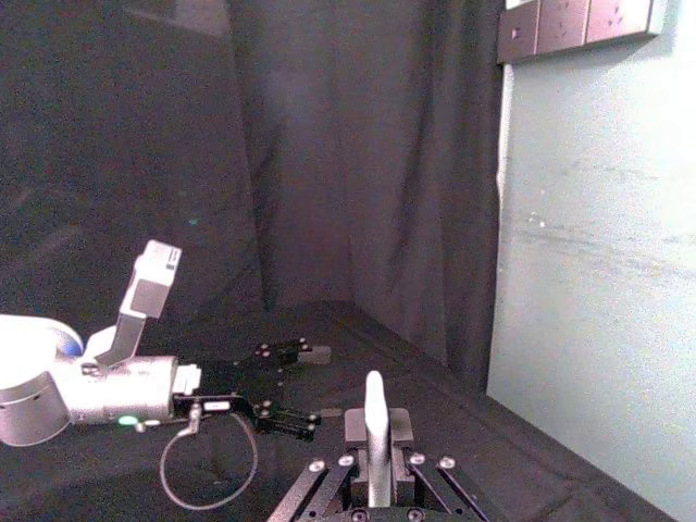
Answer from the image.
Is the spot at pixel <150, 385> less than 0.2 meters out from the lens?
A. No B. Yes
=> A.
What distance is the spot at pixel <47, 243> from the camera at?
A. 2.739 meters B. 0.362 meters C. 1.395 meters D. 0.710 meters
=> D.
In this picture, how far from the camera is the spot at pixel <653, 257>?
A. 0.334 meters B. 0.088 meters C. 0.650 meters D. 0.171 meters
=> C.
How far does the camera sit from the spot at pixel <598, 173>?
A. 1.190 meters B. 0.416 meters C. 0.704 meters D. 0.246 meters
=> C.
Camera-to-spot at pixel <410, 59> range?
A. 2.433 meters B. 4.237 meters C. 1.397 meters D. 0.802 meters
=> D.
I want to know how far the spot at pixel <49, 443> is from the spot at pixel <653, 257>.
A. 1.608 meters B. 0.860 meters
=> B.
